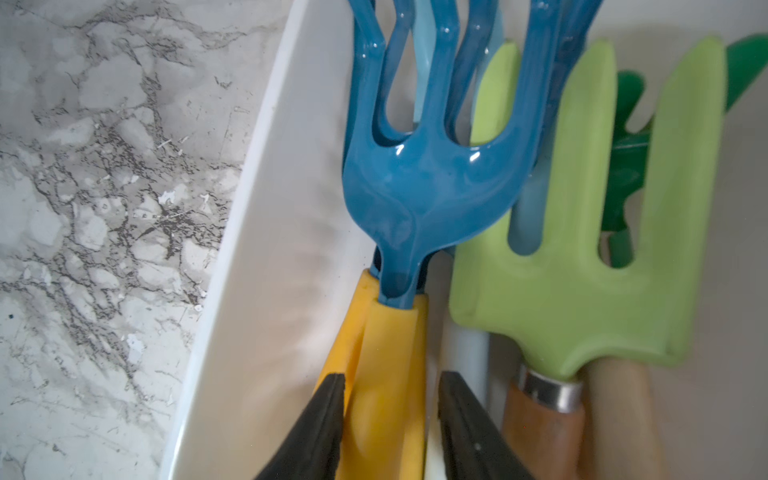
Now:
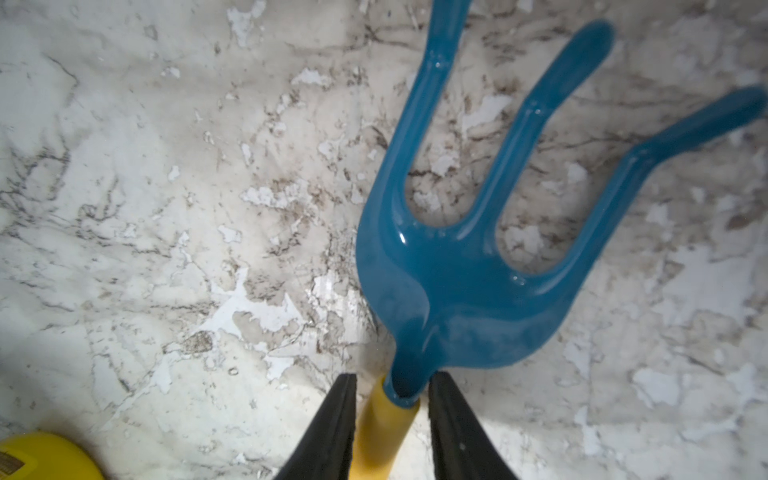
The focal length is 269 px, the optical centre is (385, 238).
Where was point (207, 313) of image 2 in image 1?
out of view
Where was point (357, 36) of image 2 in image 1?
out of view
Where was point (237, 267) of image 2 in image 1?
out of view
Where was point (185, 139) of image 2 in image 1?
out of view
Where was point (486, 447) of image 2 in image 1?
on the gripper
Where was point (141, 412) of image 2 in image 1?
out of view
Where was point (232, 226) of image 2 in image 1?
out of view
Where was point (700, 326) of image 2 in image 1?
out of view
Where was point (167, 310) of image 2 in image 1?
out of view
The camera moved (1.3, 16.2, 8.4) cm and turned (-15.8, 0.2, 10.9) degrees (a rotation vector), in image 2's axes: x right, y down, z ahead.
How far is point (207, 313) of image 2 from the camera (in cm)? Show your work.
Match in image 1: out of view, so can't triangulate
Depth by eye ≈ 11.4 cm
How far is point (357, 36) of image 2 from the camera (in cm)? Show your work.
Match in image 1: out of view, so can't triangulate
Depth by eye ≈ 8.3 cm
